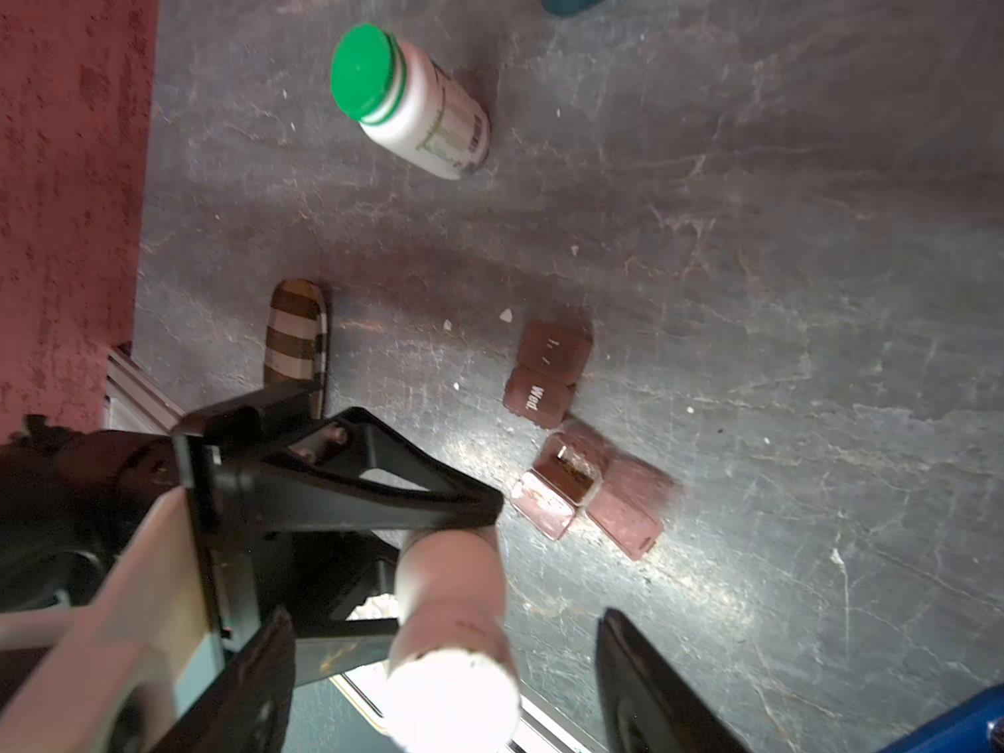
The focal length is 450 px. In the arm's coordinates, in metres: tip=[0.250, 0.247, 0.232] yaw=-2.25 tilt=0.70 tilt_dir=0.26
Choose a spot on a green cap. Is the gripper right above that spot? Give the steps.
Green cap: pixel (363, 62)
Where the gripper would land: (453, 623)
Gap right in the picture ≈ -0.110 m
Gap up in the picture ≈ 0.192 m
Picture right, in the arm's axes = (cos(yaw), sin(yaw)) = (cos(-2.25), sin(-2.25)) = (-0.628, -0.778)
Picture up, in the arm's axes = (-sin(yaw), cos(yaw)) = (0.778, -0.628)
Move = gap right × picture right + gap up × picture up = -0.110 × (-0.628, -0.778) + 0.192 × (0.778, -0.628) = (0.218, -0.035) m
New position = tip + move = (0.250, 0.247) + (0.218, -0.035) = (0.468, 0.212) m
Length of the move = √(0.218² + (-0.035)²) = 0.221 m
Lined up (within 0.02 m)? 0.221 ≥ 0.02, so no
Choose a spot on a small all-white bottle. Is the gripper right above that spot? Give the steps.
Small all-white bottle: pixel (421, 117)
Where the gripper would land: (453, 623)
Gap right in the picture ≈ -0.097 m
Gap up in the picture ≈ 0.176 m
Picture right, in the arm's axes = (cos(yaw), sin(yaw)) = (cos(-2.25), sin(-2.25)) = (-0.628, -0.778)
Picture up, in the arm's axes = (-sin(yaw), cos(yaw)) = (0.778, -0.628)
Move = gap right × picture right + gap up × picture up = -0.097 × (-0.628, -0.778) + 0.176 × (0.778, -0.628) = (0.198, -0.035) m
New position = tip + move = (0.250, 0.247) + (0.198, -0.035) = (0.448, 0.212) m
Length of the move = √(0.198² + (-0.035)²) = 0.201 m
Lined up (within 0.02 m)? 0.201 ≥ 0.02, so no
